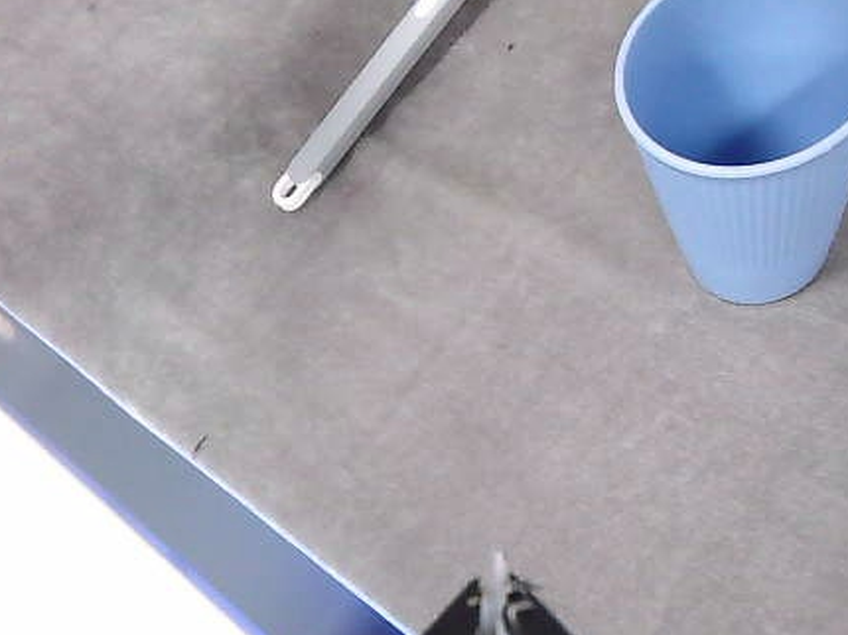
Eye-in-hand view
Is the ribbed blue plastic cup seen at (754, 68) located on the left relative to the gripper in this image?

No

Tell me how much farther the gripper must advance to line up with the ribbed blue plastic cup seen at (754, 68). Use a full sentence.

Counting only the direction the gripper points, the ribbed blue plastic cup seen at (754, 68) is ahead of the jaw tips by 0.217 m.

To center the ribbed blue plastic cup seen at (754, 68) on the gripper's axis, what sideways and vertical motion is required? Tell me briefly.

Move 0.089 m right and 0.078 m up.

